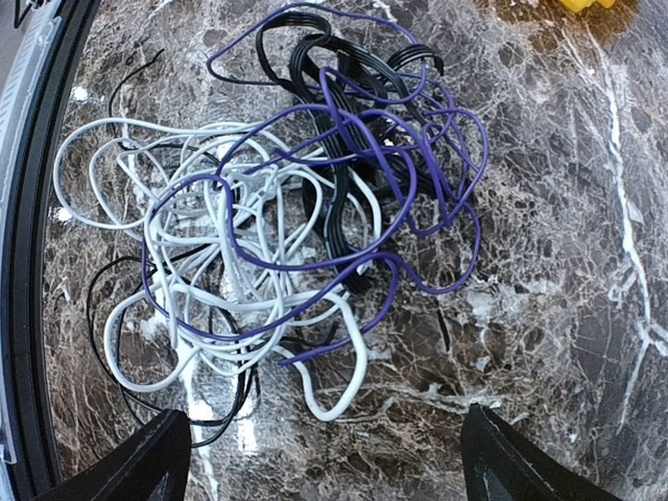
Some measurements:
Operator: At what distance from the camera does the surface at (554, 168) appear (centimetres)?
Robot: 14.0
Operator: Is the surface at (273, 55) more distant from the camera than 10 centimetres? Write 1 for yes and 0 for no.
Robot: 1
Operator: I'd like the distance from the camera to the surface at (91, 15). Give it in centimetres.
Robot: 23.0
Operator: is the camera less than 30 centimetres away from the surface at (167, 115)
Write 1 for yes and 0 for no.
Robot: 1
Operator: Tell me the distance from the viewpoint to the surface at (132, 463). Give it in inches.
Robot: 2.4
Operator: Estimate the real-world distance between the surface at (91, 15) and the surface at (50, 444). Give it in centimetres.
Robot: 34.9
